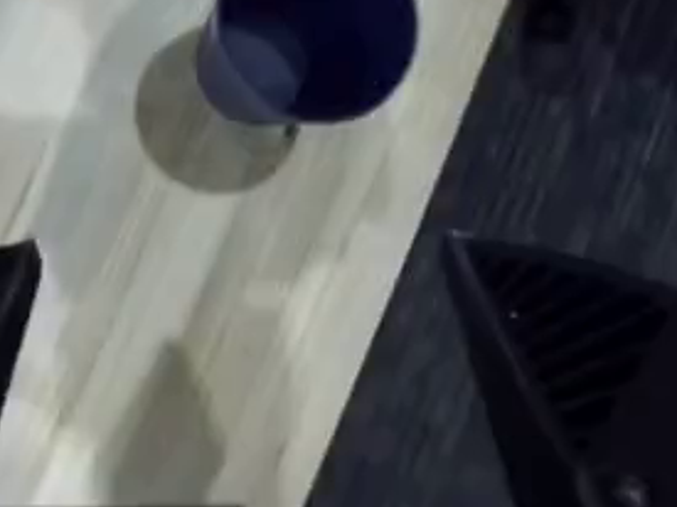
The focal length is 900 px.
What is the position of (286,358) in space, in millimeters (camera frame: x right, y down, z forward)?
(-25, 48, 423)

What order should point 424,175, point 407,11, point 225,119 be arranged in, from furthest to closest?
1. point 424,175
2. point 225,119
3. point 407,11

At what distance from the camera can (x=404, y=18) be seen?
33.4 centimetres

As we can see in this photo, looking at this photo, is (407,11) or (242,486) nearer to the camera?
(407,11)

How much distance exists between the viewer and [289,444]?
424 millimetres

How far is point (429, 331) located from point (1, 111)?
3.973 ft

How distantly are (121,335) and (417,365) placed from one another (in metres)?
1.16

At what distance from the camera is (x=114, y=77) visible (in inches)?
15.47

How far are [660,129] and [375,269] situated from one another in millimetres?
1425

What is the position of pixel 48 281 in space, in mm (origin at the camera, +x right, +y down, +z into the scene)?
(-127, 13, 385)

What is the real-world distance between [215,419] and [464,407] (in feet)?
3.90

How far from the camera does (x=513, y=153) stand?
1624 millimetres

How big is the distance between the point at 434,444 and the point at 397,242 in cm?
115.3

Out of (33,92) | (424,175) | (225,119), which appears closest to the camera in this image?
(33,92)

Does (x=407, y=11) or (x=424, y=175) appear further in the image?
(x=424, y=175)

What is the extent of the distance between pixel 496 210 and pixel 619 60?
371 millimetres

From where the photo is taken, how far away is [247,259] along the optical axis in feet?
1.36

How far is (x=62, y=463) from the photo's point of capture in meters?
0.39

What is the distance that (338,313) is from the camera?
0.43 meters

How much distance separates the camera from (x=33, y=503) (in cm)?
38.6

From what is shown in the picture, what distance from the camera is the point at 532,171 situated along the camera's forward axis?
163.6cm

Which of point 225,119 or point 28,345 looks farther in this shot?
point 225,119

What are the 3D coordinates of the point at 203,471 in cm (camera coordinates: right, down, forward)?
(-6.2, 9.8, 41.1)
